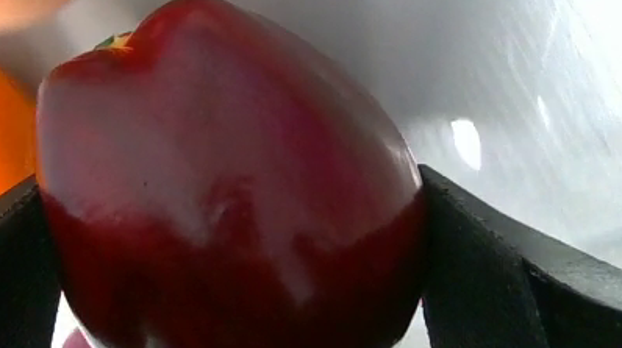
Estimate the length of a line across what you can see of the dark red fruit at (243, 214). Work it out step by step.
True size: about 7.1 cm
Opposite edges: (73, 312), (394, 128)
Size in the image = sqrt((394 - 73)^2 + (312 - 128)^2) = 370 px
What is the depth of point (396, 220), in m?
0.110
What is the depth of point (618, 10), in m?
0.134
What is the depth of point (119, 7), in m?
0.171
